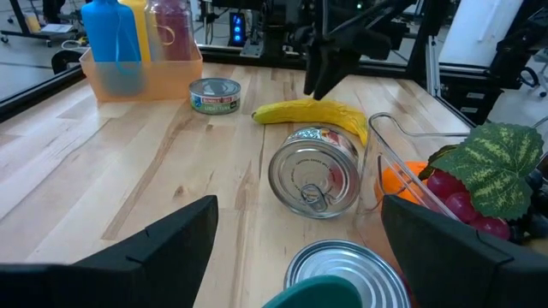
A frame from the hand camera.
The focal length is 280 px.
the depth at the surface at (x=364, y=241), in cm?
25.6 centimeters

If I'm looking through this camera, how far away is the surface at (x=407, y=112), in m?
0.543 meters

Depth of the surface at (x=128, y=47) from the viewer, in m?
0.436 meters

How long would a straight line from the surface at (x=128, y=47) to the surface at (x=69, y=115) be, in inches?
5.4 inches

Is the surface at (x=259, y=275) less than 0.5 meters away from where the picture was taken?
yep

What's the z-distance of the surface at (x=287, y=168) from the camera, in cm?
25.4 centimeters

